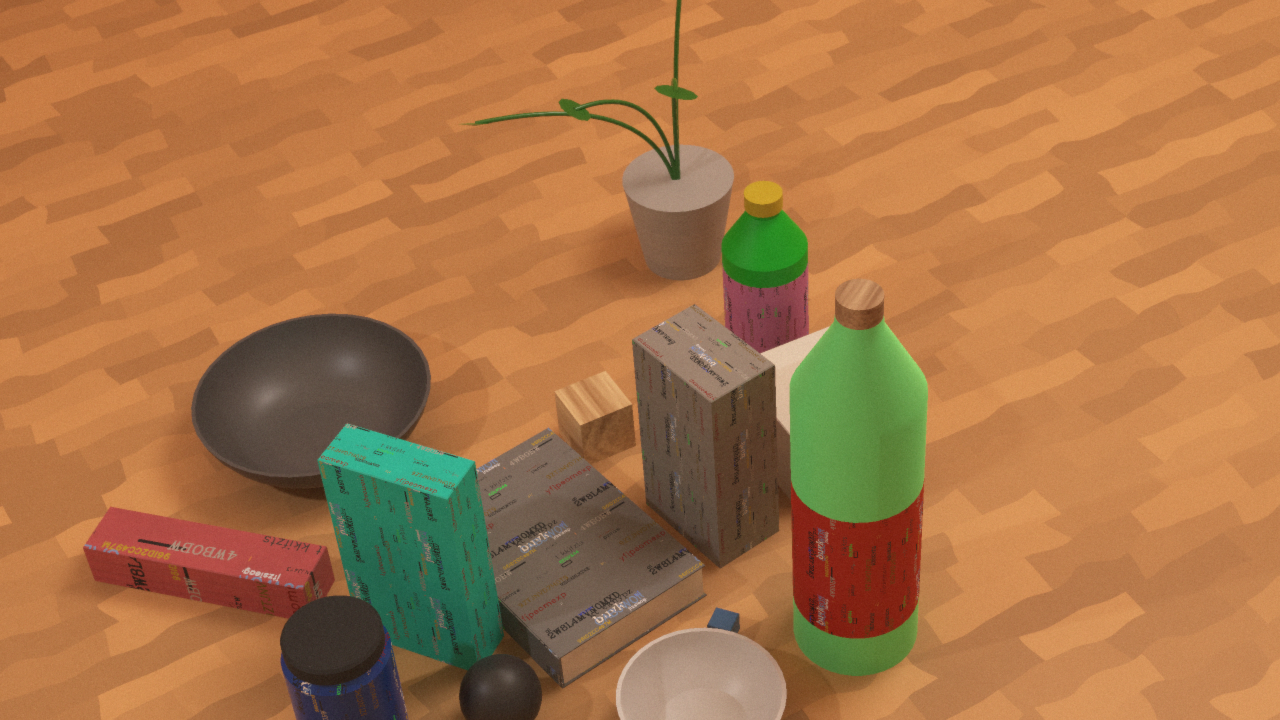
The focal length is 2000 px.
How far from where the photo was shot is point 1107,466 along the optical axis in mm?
1529

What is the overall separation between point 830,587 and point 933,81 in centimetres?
74.0

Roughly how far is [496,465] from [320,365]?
0.211 metres

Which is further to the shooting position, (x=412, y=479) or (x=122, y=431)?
(x=122, y=431)

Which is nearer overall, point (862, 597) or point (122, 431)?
point (862, 597)

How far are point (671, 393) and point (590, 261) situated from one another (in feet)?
1.220

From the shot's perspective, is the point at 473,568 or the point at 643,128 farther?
the point at 643,128

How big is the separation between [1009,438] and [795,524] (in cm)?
29.3

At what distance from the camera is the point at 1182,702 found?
135.9 cm

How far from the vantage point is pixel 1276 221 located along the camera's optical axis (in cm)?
173.6

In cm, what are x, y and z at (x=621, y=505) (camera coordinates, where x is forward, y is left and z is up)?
(148.5, 1.4, -10.8)

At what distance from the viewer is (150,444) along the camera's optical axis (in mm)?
1615

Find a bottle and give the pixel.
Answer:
(857, 489)

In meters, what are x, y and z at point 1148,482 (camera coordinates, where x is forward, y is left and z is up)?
(1.514, -0.385, -0.093)

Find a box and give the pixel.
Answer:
(208, 563)

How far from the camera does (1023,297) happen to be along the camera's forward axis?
168.2 cm

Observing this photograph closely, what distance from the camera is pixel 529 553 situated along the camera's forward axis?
1455 mm

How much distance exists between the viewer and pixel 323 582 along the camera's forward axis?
4.824 feet

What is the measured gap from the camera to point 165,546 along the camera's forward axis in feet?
4.843
